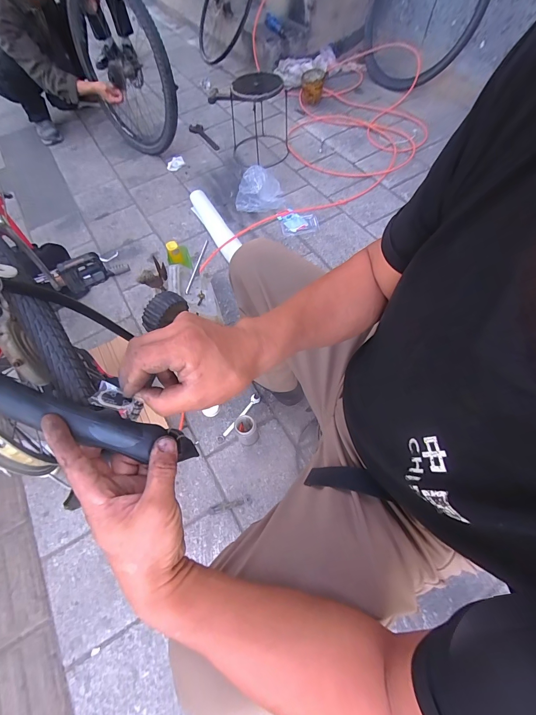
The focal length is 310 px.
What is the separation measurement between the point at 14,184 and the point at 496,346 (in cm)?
200.4

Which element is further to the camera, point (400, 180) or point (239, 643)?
point (400, 180)

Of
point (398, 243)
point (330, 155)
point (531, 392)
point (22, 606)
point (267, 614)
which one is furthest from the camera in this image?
point (330, 155)

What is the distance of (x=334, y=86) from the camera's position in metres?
1.851

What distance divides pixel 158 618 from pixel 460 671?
0.729 feet

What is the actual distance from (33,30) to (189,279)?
1.375m

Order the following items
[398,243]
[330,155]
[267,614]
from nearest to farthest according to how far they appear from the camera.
[267,614], [398,243], [330,155]

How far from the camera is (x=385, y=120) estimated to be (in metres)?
1.689

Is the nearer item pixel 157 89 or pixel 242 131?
pixel 157 89

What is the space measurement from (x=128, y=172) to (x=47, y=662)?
6.062 ft

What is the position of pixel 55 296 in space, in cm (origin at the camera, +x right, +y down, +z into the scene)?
(-22.1, -6.2, 30.9)

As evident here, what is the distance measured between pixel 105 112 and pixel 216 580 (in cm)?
226.8

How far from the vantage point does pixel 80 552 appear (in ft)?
2.565

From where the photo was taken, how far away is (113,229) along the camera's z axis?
1.355m

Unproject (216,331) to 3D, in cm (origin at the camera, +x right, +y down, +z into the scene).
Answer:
(-5.2, -2.4, 30.3)

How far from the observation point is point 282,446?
2.993ft

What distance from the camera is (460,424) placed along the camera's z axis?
232 millimetres

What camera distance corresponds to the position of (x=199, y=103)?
1.822 metres

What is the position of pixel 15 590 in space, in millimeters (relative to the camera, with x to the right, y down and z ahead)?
(-642, 592, 730)

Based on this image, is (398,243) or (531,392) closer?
(531,392)

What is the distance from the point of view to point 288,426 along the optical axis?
0.942m

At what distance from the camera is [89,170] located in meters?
1.533

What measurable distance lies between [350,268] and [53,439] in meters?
0.374
